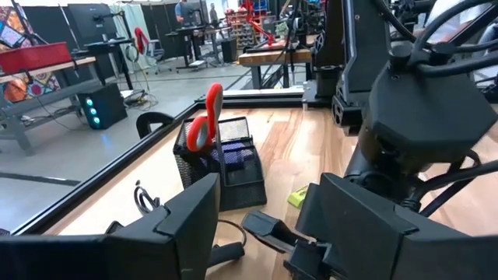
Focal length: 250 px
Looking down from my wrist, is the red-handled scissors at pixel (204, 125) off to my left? yes
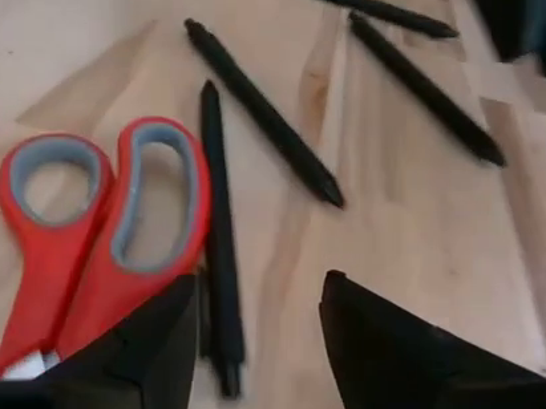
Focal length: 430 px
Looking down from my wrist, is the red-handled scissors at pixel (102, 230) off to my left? yes
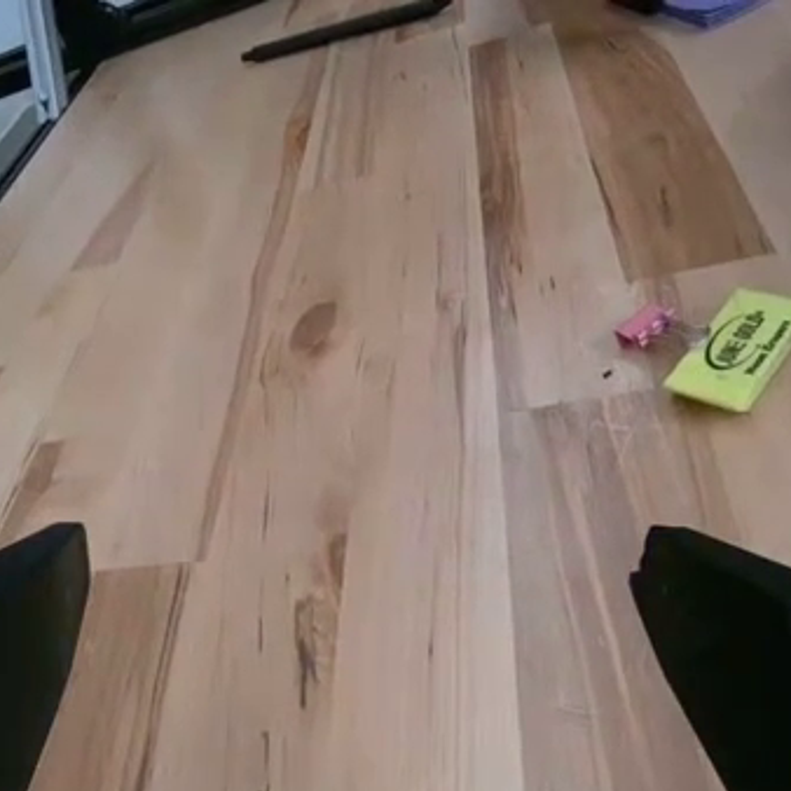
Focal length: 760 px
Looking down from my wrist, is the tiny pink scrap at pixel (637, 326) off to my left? no
